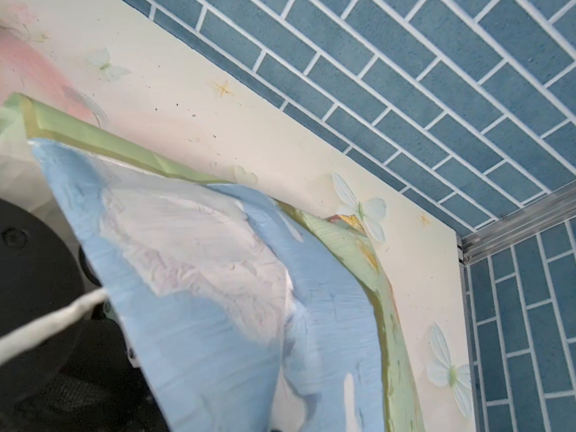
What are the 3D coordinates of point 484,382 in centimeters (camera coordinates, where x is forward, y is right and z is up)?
(54.5, 30.0, -24.3)

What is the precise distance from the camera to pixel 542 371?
0.487 metres

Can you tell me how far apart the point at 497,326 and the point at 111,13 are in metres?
0.691

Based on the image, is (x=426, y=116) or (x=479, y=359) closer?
(x=426, y=116)

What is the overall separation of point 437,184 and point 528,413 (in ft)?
1.084

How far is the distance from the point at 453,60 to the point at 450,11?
55 millimetres

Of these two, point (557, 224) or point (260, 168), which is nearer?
point (260, 168)

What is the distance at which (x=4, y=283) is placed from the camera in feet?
0.245

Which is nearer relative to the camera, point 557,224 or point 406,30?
point 406,30

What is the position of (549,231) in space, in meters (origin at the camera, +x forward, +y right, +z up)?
(0.586, 0.408, -0.026)

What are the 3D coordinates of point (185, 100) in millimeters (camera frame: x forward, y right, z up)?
(430, -127, 130)

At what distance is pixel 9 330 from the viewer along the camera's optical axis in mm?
70

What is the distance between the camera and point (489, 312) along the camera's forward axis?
0.600m

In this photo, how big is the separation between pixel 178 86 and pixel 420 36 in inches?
11.57

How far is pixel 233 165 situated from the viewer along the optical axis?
1.390ft

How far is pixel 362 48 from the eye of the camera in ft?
1.533

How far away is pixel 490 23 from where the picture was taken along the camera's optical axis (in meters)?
0.431

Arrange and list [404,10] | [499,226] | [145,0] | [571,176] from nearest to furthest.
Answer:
[404,10] < [145,0] < [571,176] < [499,226]

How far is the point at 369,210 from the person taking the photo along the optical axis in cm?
52.9

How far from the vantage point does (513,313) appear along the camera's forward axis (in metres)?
0.563

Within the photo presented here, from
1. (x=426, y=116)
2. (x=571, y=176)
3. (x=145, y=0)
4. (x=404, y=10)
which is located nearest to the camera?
(x=404, y=10)

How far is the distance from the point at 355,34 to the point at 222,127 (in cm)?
19.3

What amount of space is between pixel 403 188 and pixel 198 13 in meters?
0.401
